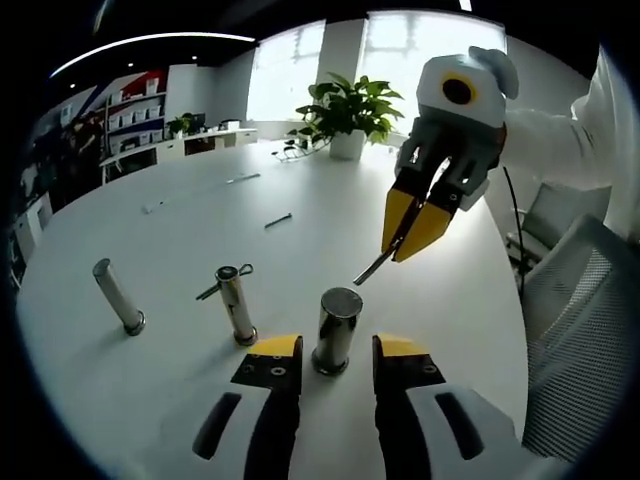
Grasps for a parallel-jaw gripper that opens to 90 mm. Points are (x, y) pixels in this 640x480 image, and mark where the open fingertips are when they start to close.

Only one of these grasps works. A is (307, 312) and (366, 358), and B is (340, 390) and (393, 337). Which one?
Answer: A

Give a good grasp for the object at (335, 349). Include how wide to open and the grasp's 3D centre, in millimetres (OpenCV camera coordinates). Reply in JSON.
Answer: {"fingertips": [[313, 312], [357, 362]], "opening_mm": 41, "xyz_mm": [0, 52, 113]}

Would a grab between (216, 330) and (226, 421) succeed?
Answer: No

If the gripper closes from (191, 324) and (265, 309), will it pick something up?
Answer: Yes

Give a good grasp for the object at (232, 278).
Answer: [[192, 317], [260, 300]]

